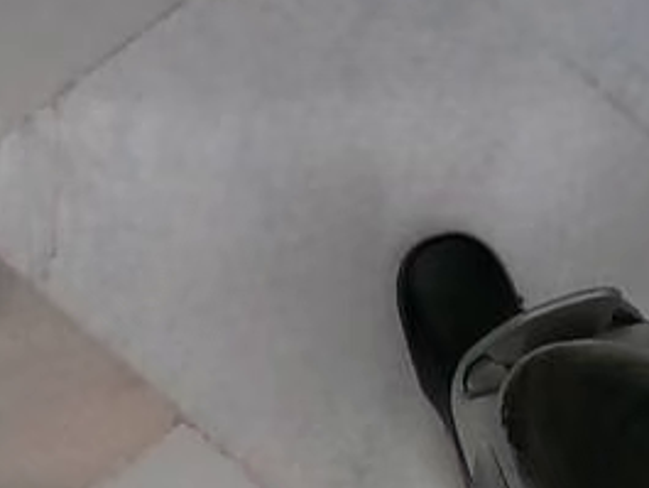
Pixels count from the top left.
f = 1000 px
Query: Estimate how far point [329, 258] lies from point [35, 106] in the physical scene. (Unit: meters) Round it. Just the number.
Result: 0.21
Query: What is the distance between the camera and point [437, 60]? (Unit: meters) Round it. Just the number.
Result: 0.63
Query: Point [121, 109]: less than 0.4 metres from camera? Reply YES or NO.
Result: NO.
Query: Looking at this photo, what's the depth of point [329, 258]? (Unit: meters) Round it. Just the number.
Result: 0.64
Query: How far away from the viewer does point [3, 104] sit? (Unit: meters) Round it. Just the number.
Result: 0.63
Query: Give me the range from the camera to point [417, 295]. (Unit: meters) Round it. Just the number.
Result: 0.62
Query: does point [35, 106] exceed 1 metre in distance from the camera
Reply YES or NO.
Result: NO.
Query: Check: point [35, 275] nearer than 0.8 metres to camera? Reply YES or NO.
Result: YES.
